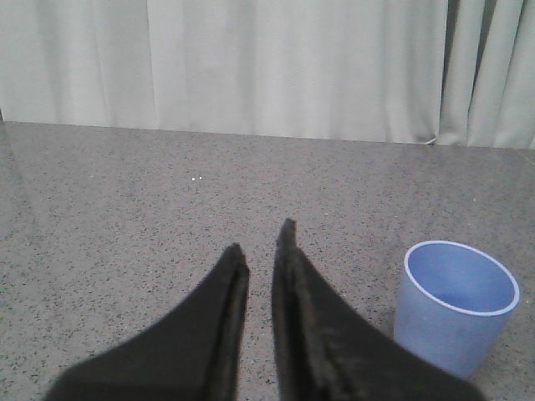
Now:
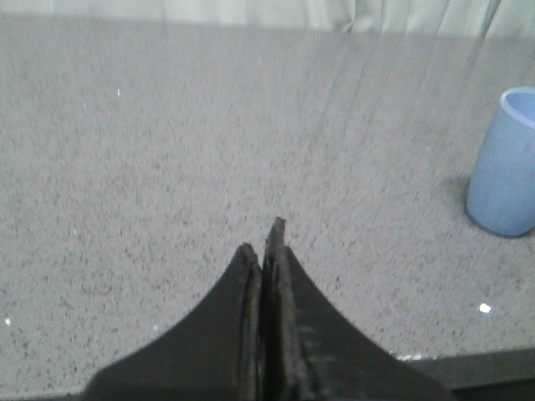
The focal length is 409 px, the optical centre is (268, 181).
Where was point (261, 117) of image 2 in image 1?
[343, 250]
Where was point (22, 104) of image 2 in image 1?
[127, 227]
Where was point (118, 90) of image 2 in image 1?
[209, 213]
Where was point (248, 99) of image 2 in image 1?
[330, 228]
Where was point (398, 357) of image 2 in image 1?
out of view
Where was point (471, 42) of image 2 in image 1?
out of view
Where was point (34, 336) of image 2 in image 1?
out of view
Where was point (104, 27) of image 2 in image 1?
[199, 142]
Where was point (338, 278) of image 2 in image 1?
out of view
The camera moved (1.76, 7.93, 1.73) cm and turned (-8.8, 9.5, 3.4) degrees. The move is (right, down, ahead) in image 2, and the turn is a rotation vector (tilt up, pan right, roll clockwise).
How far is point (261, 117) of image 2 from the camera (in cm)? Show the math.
Same point in image 1: (343, 250)
Lens distortion: small
With the camera's turn undone = (343, 250) rotated by (8.8, -9.5, -3.4) degrees = (276, 183)
Disparity in y = 183 − 117 = 66 px
Pixels from centre = 183 − 181 = 2 px
Depth = (focal length × move down − pixels from centre × move ahead) / disparity = (409 × 7.93 − 2 × 1.73) / 66 = (3243.37 − 3.46) / 66 = 3239.91 / 66 = 49.1 cm
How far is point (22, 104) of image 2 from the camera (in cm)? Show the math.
Same point in image 1: (127, 227)
Lens distortion: small
With the camera's turn undone = (127, 227) rotated by (8.8, -9.5, -3.4) degrees = (48, 176)
Disparity in y = 176 − 104 = 72 px
Pixels from centre = 176 − 181 = -5 px
Depth = (focal length × move down − pixels from centre × move ahead) / disparity = (409 × 7.93 − (-5) × 1.73) / 72 = (3243.37 − (-8.65)) / 72 = 3252.02 / 72 = 45.2 cm
